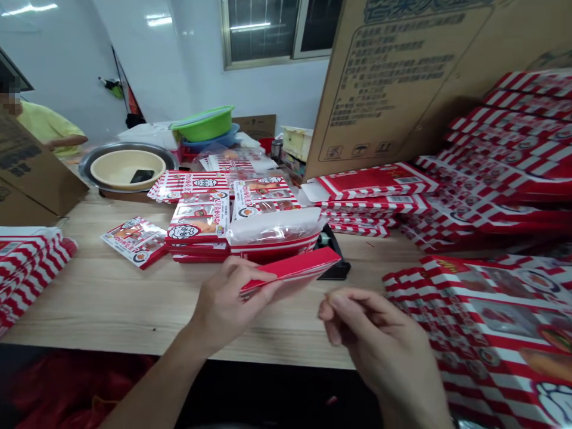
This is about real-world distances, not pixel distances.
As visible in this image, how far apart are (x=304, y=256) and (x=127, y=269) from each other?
0.41 metres

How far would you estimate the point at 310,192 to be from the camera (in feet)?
1.71

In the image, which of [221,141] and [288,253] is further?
[221,141]

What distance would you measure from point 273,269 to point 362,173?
1.426ft

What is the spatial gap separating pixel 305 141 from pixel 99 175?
0.69 m

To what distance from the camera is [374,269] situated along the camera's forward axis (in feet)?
1.55

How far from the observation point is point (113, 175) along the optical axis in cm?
54.4

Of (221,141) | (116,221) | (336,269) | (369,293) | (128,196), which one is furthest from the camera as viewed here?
(221,141)

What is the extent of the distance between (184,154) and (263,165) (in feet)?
1.36

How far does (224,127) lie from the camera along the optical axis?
769 mm

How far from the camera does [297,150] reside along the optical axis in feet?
1.97

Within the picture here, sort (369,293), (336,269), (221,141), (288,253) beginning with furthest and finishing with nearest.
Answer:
(221,141) > (336,269) > (288,253) > (369,293)

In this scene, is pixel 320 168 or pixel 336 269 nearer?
pixel 336 269

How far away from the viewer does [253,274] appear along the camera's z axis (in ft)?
0.61

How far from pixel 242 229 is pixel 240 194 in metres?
0.20

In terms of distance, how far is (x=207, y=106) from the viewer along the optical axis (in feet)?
4.70

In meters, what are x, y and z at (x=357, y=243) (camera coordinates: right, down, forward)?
(0.162, 0.094, 0.540)

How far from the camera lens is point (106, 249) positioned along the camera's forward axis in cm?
38.7

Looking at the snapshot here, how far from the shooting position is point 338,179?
0.53 m

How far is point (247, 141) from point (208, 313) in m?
0.95

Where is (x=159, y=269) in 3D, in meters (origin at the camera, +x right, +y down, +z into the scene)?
(-0.291, 0.176, 0.377)

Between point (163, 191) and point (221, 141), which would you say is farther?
point (221, 141)

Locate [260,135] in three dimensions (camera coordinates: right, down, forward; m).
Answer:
(-0.268, -1.098, 1.967)
